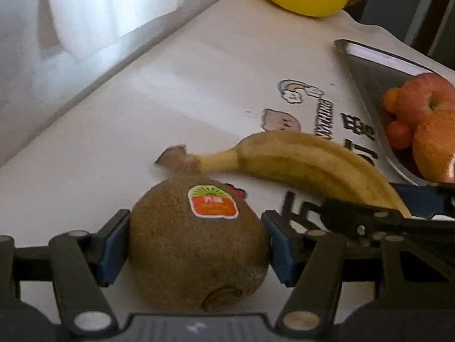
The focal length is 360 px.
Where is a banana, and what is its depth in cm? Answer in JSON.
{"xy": [309, 163], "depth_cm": 20.1}
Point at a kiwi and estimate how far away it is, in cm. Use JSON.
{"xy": [197, 256], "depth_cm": 11.0}
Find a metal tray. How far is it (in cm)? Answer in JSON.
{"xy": [376, 70], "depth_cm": 42.9}
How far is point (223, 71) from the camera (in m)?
0.33
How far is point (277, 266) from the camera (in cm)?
11.3
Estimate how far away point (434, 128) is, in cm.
23.5
